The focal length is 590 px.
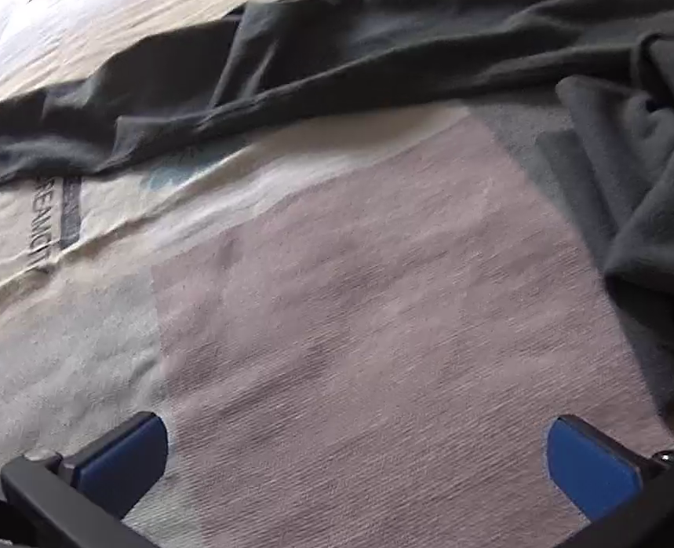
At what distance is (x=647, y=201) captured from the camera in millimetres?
162

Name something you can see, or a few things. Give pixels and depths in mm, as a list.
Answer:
- bedspread (285,301): 230 mm

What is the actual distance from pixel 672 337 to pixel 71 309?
0.251m

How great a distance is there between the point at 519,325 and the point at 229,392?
107 millimetres

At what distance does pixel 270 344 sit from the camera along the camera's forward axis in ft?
0.720

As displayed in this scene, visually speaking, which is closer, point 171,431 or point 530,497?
point 530,497

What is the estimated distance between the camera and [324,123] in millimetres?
293

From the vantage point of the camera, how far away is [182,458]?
0.199 meters

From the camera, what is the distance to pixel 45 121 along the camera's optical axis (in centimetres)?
37.3

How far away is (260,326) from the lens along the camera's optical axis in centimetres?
22.6

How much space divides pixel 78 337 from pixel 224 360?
81 millimetres

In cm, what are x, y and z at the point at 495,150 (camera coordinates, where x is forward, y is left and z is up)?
(25.0, -7.0, 5.5)

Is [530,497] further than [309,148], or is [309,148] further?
[309,148]

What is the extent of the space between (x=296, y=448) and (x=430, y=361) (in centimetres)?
5.4

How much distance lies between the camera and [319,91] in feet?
0.954

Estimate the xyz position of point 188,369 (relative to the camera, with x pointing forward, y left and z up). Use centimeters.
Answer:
(22.2, 5.8, -3.7)

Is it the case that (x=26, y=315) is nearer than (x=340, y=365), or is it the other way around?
(x=340, y=365)

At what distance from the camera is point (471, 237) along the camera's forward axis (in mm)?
224
